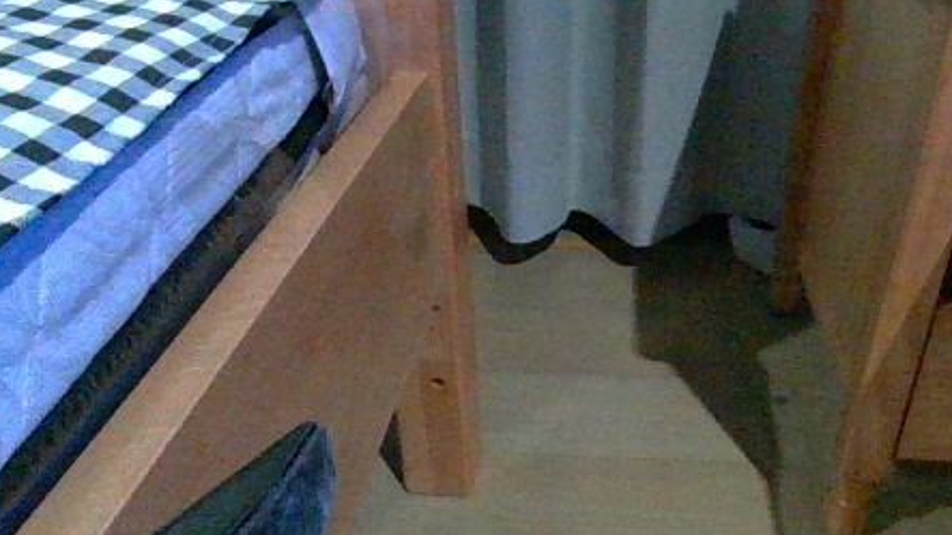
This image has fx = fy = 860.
how far in front of the tool tip is the checked sheet near (82, 35), along the approach
Answer:
approximately 228 mm
I need to center on the checked sheet near (82, 35). Shift left or right?
Answer:
left
